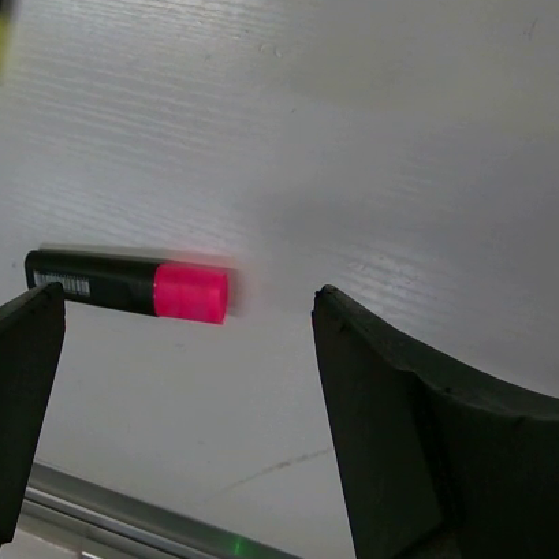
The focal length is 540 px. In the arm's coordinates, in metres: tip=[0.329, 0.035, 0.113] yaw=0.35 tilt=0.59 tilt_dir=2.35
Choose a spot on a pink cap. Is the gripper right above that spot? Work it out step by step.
Pink cap: pixel (187, 291)
Where the gripper would land: (255, 199)
Error right in the image ≈ -0.027 m
Error up in the image ≈ -0.042 m
Image right, in the arm's axes = (cos(yaw), sin(yaw)) = (cos(0.35), sin(0.35)) = (0.939, 0.343)
Image up, in the arm's axes = (-sin(yaw), cos(yaw)) = (-0.343, 0.939)
Move = error right × image right + error up × image up = -0.027 × (0.939, 0.343) + (-0.042) × (-0.343, 0.939) = (-0.011, -0.049) m
New position = tip + move = (0.329, 0.035) + (-0.011, -0.049) = (0.318, -0.014) m
Length of the move = √((-0.011)² + (-0.049)²) = 0.050 m
Lined up (within 0.02 m)? 0.050 ≥ 0.02, so no
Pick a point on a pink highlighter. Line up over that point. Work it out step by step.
Pink highlighter: pixel (160, 289)
Where the gripper would land: (255, 199)
Error right in the image ≈ -0.041 m
Error up in the image ≈ -0.042 m
Image right, in the arm's axes = (cos(yaw), sin(yaw)) = (cos(0.35), sin(0.35)) = (0.939, 0.343)
Image up, in the arm's axes = (-sin(yaw), cos(yaw)) = (-0.343, 0.939)
Move = error right × image right + error up × image up = -0.041 × (0.939, 0.343) + (-0.042) × (-0.343, 0.939) = (-0.024, -0.054) m
New position = tip + move = (0.329, 0.035) + (-0.024, -0.054) = (0.305, -0.019) m
Length of the move = √((-0.024)² + (-0.054)²) = 0.059 m
Lined up before the move (within 0.02 m)? 0.059 ≥ 0.02, so no
